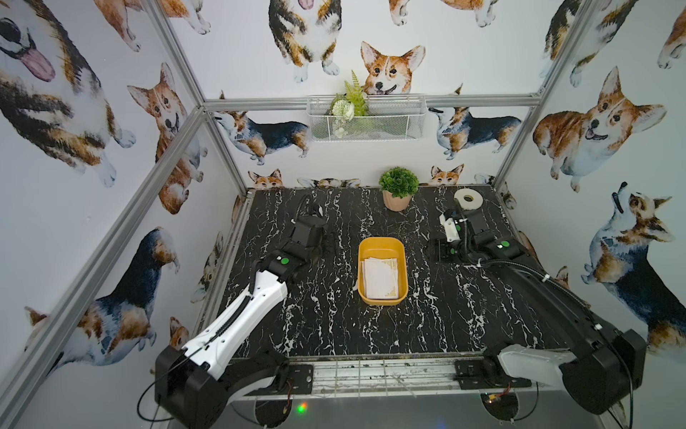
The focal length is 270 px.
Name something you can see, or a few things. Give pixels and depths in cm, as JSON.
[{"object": "potted green plant", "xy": [397, 184], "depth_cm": 101.2}, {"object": "aluminium frame rail", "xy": [213, 101], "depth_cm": 93.7}, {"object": "artificial fern with flower", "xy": [354, 102], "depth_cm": 83.0}]
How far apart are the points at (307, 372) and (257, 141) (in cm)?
84.9
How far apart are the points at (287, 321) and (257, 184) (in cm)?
66.6
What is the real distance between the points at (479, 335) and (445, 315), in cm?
11.1
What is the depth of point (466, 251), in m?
0.603
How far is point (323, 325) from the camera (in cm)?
85.5
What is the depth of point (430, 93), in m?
0.951
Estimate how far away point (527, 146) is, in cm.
106.3
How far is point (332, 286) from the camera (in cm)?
93.3
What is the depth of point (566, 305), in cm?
45.3
